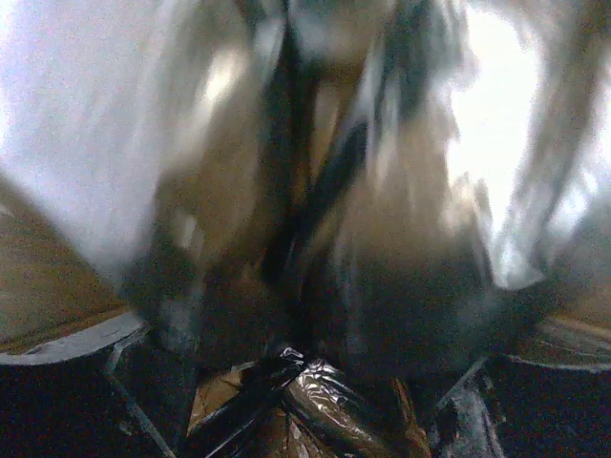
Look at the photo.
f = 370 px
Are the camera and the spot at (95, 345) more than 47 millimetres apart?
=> yes
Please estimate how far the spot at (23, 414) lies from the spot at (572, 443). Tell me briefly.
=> That's roughly 80 millimetres.
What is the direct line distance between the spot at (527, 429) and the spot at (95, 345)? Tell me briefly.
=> ~81 millimetres
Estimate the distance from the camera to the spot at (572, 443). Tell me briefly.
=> The depth is 54 millimetres.
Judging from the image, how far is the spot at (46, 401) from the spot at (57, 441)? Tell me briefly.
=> I get 10 millimetres.
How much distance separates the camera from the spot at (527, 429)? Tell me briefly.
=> 62 millimetres or so.
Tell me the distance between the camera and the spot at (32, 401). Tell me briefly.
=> Looks like 54 millimetres.
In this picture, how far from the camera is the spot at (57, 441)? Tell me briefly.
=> The spot at (57, 441) sits about 60 millimetres away.
